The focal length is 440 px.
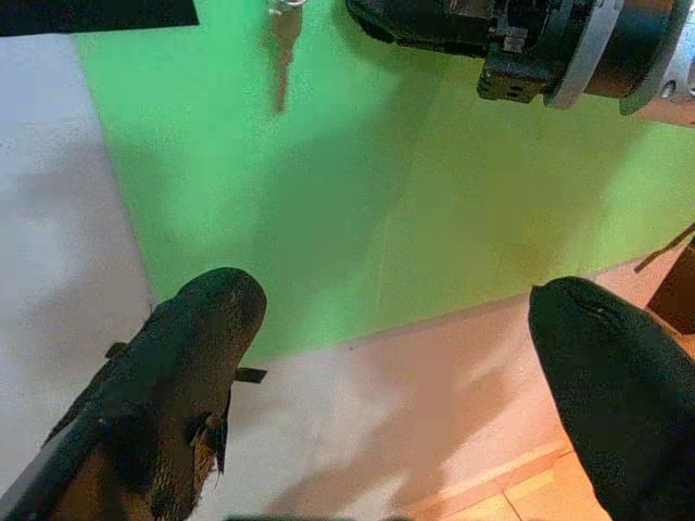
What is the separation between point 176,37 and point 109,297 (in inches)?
6.10

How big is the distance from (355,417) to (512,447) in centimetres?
46.1

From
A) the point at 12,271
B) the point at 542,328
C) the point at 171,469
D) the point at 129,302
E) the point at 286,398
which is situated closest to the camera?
the point at 171,469

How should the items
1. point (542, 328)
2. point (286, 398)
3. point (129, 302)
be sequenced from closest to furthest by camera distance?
1. point (542, 328)
2. point (129, 302)
3. point (286, 398)

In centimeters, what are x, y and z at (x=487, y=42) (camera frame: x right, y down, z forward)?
(5.6, -8.9, 18.2)

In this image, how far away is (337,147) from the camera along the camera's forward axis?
10.26 inches

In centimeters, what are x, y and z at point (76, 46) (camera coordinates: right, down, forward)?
(-11.5, -8.9, 18.4)

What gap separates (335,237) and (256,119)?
0.325ft

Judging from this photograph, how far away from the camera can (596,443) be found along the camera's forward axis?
7.6 cm

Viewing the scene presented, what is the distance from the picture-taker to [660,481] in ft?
0.210

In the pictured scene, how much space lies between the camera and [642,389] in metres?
0.067

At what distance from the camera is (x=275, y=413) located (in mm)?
407

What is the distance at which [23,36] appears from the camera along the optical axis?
6.92 inches

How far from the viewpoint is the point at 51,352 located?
0.892 ft

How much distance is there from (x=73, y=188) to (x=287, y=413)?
277mm

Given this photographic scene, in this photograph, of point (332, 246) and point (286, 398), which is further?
point (286, 398)

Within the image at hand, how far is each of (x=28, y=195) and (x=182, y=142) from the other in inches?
3.02

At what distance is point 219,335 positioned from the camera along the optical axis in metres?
0.080

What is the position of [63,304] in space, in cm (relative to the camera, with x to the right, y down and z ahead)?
(-16.7, 2.6, 25.5)

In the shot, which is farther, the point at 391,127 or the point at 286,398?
the point at 286,398

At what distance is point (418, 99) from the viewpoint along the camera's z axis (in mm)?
259

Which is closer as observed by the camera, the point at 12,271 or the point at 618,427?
the point at 618,427
